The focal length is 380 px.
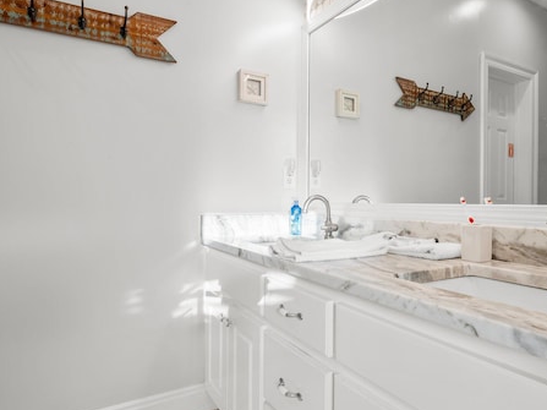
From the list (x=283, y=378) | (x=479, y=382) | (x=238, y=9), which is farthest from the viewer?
(x=238, y=9)

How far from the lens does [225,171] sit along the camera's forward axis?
6.18ft

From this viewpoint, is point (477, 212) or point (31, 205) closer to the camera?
point (477, 212)

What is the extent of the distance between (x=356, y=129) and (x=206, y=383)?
1415 millimetres

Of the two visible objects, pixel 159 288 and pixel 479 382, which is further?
pixel 159 288

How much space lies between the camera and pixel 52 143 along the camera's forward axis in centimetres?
155

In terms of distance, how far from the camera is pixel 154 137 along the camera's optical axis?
173cm

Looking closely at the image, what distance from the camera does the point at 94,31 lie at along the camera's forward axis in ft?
5.28

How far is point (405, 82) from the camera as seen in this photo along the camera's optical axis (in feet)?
5.11

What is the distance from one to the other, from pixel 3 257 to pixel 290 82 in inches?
59.4

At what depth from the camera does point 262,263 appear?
1193 mm

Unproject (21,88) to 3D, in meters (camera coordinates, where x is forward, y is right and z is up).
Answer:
(1.51, -0.94, 0.44)

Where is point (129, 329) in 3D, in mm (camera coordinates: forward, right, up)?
(1686, -619, -540)

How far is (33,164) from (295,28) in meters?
1.44

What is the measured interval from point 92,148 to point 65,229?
342 millimetres

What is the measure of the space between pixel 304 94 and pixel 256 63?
30 centimetres

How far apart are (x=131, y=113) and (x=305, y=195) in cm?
94

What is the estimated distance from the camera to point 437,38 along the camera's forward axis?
1408mm

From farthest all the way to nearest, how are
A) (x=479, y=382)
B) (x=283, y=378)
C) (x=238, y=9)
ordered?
(x=238, y=9), (x=283, y=378), (x=479, y=382)

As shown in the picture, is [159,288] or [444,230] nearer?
[444,230]

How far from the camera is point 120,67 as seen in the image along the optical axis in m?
1.67

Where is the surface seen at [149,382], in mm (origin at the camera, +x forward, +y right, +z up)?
(1723, -543, -788)

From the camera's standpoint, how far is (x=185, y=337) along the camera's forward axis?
1799 millimetres
